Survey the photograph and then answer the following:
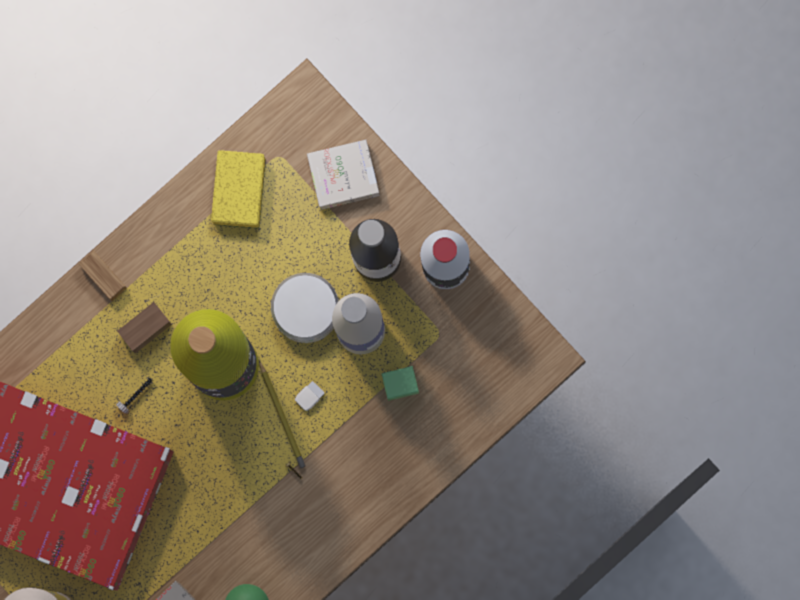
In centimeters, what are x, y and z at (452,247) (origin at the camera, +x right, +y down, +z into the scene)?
(6.3, -6.3, 366.5)

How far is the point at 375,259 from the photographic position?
143.99 inches

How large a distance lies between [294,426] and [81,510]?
0.285 metres

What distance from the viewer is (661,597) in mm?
4417

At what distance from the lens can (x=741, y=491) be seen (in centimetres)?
443.2

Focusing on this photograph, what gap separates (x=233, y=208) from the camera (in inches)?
149.48

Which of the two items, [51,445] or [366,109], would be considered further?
[366,109]

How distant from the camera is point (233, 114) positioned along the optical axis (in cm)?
451.6

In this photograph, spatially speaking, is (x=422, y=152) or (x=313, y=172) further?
(x=422, y=152)

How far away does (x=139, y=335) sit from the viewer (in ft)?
12.393

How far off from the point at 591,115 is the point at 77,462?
1.126 m

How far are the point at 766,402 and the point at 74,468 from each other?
1.174 m

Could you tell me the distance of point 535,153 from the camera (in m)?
4.498

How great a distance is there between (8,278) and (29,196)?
0.126 metres

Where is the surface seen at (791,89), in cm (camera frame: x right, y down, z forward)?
(58.0, -31.2, 450.0)

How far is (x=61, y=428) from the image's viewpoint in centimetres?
374.7
